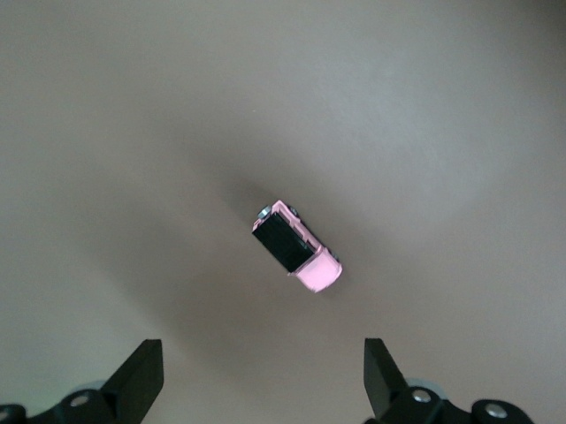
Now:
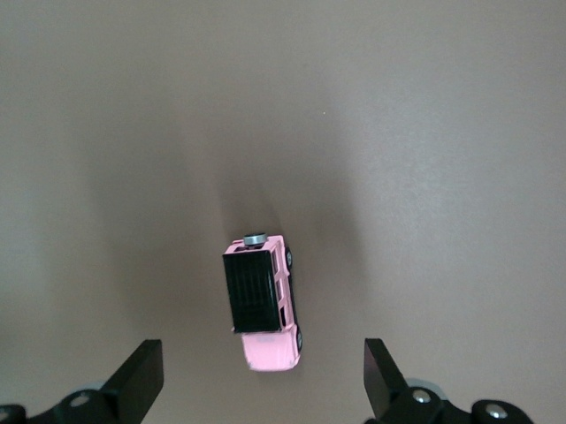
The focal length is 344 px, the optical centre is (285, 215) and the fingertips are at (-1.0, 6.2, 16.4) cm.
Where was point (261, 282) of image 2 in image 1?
[284, 232]
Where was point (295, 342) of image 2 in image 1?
[331, 256]
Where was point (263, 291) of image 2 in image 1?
[289, 237]
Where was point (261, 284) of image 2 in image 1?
[285, 234]
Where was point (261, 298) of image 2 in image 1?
[290, 242]
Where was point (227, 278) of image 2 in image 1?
[265, 245]
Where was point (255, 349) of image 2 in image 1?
[310, 278]
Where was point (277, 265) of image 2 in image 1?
[287, 217]
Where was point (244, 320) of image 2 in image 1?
[290, 262]
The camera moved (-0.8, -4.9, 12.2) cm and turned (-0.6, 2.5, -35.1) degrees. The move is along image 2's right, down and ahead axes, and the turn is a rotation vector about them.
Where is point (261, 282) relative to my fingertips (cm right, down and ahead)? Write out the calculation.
Same point in image 1: (284, 232)
Lens distortion: small
Corrected for the turn = (284, 232) rotated by (0.6, -2.5, 35.1) degrees = (261, 221)
Shift in y = 221 - 282 = -61 px
Pixels from centre = 221 - 215 = 6 px
Depth = (focal length * move down - pixels from centre * move ahead) / shift = (344 * (-4.9) - 6 * 12.2) / (-61) = (-1685.6 - 73.2) / (-61) = -1758.8 / (-61) = 28.8 cm
Right of the camera = (x - centre x) * depth / focal length = (261 - 285) * 28.8 / 344 = -2.0 cm
Down from the camera = (y - centre y) * depth / focal length = (282 - 215) * 28.8 / 344 = 5.6 cm
From the fingertips = (right, down, depth) - fingertips = (-2.0, 5.6, 28.8) - (-1.0, 6.2, 16.4) = (-1.0, -0.6, 12.4) cm
If I closed now, would that point be between the fingertips? no
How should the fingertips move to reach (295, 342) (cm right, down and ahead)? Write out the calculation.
Same point in image 1: (331, 256)
Lens distortion: small
Corrected for the turn = (331, 256) rotated by (0.6, -2.5, 35.1) degrees = (286, 267)
Shift in y = 267 - 342 = -75 px
Pixels from centre = 267 - 215 = 52 px
Depth = (focal length * move down - pixels from centre * move ahead) / shift = (344 * (-4.9) - 52 * 12.2) / (-75) = (-1685.6 - 634.4) / (-75) = -2320 / (-75) = 30.9 cm
Right of the camera = (x - centre x) * depth / focal length = (295 - 285) * 30.9 / 344 = 0.9 cm
Down from the camera = (y - centre y) * depth / focal length = (342 - 215) * 30.9 / 344 = 11.4 cm
From the fingertips = (right, down, depth) - fingertips = (0.9, 11.4, 30.9) - (-1.0, 6.2, 16.4) = (1.9, 5.2, 14.5) cm
If I closed now, would that point be between the fingertips? no
